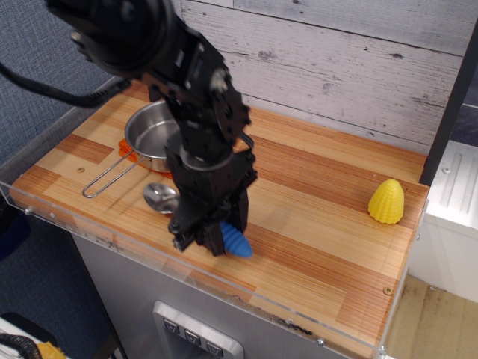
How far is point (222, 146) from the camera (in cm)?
33.2
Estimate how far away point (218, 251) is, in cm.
40.2
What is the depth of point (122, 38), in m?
0.201
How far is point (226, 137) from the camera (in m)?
0.319
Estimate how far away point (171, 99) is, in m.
0.314
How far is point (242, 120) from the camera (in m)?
0.332
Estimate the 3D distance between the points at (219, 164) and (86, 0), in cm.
16.8
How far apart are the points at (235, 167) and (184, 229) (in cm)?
6.8
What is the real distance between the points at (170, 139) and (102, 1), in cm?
17.6
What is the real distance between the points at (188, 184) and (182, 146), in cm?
3.6
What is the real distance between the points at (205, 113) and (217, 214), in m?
0.105
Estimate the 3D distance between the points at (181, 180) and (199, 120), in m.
0.075
